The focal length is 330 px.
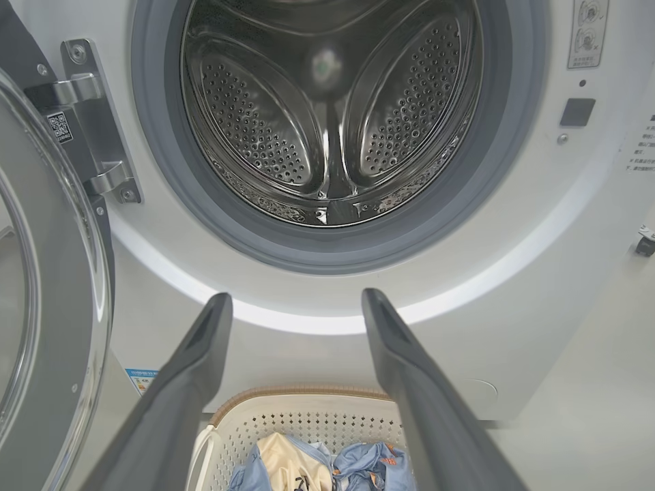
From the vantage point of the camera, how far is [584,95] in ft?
0.926

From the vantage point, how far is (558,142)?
30.4 cm

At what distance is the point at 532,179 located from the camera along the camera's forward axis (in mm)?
322

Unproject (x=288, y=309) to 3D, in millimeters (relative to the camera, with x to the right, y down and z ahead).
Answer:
(-49, 79, 408)

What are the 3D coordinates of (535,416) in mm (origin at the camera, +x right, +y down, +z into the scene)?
(349, 288, 579)

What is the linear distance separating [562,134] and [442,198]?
0.106 m

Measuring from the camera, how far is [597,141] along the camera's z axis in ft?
0.984

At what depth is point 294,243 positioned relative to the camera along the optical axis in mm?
376

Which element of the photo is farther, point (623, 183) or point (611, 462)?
point (611, 462)

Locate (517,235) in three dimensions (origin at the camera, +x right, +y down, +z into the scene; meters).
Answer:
(0.189, -0.010, 0.355)

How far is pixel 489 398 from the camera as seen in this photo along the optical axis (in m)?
0.480

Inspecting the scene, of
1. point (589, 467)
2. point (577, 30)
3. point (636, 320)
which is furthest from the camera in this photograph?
point (636, 320)

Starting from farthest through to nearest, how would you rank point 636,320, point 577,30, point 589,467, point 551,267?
point 636,320 → point 589,467 → point 551,267 → point 577,30

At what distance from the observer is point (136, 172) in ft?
0.986

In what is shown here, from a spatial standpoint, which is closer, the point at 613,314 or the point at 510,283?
the point at 510,283

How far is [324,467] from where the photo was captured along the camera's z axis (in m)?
0.429

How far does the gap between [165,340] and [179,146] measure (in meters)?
0.249

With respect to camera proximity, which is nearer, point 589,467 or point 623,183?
point 623,183

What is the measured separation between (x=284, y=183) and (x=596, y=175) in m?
0.498

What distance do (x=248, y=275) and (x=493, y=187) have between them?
266 mm

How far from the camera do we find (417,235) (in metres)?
0.366

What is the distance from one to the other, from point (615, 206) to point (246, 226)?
0.342 m

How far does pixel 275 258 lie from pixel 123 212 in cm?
16.7
